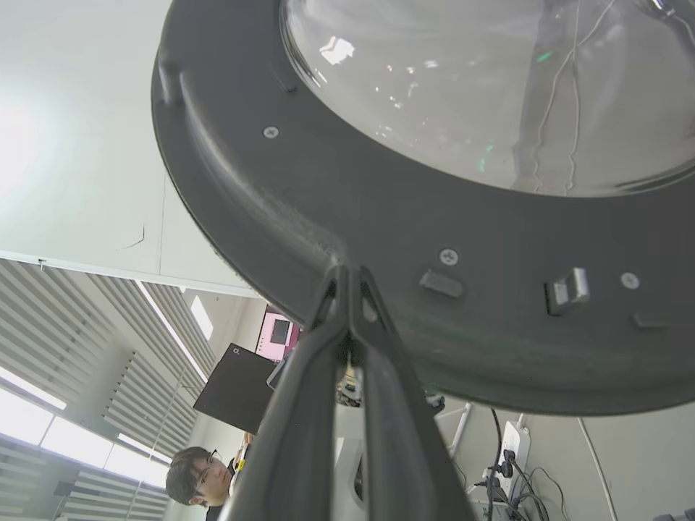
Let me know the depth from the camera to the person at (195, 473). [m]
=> It's roughly 1.325 m from the lens.
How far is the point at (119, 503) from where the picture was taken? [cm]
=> About 299.3 cm from the camera.
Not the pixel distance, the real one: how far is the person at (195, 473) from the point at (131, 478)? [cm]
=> ~250.3 cm
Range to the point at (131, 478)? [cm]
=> About 309.5 cm.
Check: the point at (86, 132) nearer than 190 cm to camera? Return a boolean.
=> True
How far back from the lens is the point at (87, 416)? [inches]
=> Close to 103.4 in.
